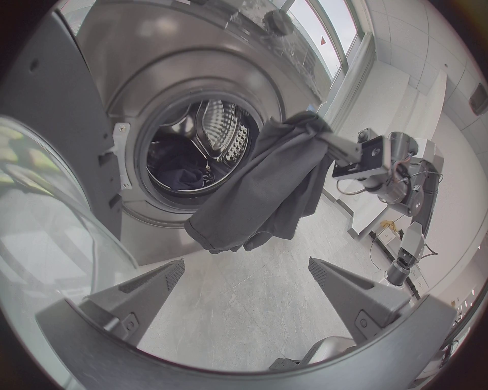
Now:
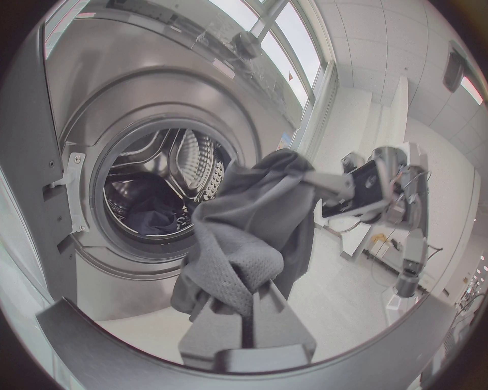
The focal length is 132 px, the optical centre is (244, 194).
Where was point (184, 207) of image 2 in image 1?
[207, 166]
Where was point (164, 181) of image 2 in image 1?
[190, 141]
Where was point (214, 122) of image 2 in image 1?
[245, 94]
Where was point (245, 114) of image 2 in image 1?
[273, 87]
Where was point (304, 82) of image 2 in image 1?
[338, 49]
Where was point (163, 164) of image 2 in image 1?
[189, 126]
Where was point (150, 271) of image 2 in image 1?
[180, 220]
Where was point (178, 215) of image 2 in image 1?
[203, 173]
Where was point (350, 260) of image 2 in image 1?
[356, 238]
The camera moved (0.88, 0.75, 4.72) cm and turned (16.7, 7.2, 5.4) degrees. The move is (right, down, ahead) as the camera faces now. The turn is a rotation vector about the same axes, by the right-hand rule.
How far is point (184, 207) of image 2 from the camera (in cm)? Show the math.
Match in image 1: (207, 166)
Lens distortion: small
Corrected for the turn = (207, 166) rotated by (-16.7, -7.2, -5.4) degrees = (188, 209)
Parallax in x = 188 - 184 = 4 px, too small to triangulate
Depth ≈ 56.3 cm
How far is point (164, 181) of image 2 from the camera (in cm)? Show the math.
Match in image 1: (190, 141)
Lens distortion: too large to triangulate
Depth ≈ 46.5 cm
